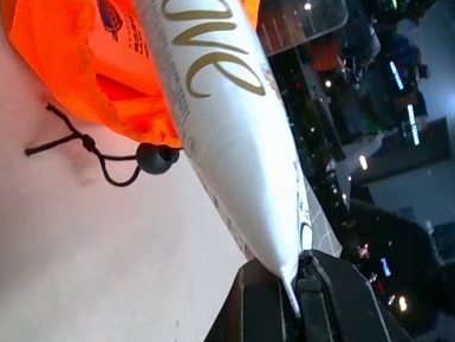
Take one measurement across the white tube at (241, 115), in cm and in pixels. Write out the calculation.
True span ~ 2.3 cm
Edge pixels: (182, 139), (281, 100)
Span in the image = sqrt((281 - 182)**2 + (139 - 100)**2) = 106 px
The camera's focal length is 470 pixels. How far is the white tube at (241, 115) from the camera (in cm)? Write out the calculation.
Depth = focal length * true span / span in the image = 470 * 2.3 / 106 = 10.2 cm
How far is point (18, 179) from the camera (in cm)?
18.5
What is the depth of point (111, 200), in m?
0.240
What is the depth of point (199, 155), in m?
0.094
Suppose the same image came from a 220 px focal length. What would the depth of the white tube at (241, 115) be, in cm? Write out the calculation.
Depth = focal length * true span / span in the image = 220 * 2.3 / 106 = 4.8 cm
